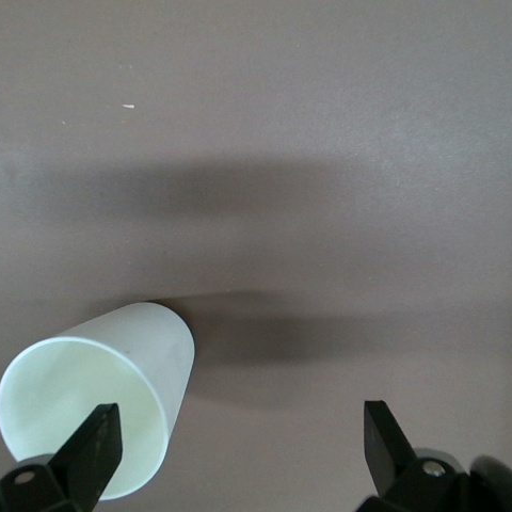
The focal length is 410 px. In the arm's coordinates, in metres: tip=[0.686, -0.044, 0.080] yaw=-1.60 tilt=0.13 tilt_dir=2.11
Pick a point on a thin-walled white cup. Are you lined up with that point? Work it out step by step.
Thin-walled white cup: pixel (128, 357)
Where the gripper would land: (263, 335)
Offset right in the image ≈ -0.047 m
Offset up in the image ≈ 0.019 m (measured parallel to the ground, though from here the point appears below the landing spot)
Image right, in the arm's axes = (cos(yaw), sin(yaw)) = (cos(-1.60), sin(-1.60)) = (-0.029, -1.000)
Image up, in the arm's axes = (-sin(yaw), cos(yaw)) = (1.000, -0.029)
Move = offset right × image right + offset up × image up = -0.047 × (-0.029, -1.000) + 0.019 × (1.000, -0.029) = (0.020, 0.046) m
New position = tip + move = (0.686, -0.044) + (0.020, 0.046) = (0.706, 0.002) m
Length of the move = √(0.020² + 0.046²) = 0.050 m
Lined up (within 0.02 m)? 0.050 ≥ 0.02, so no
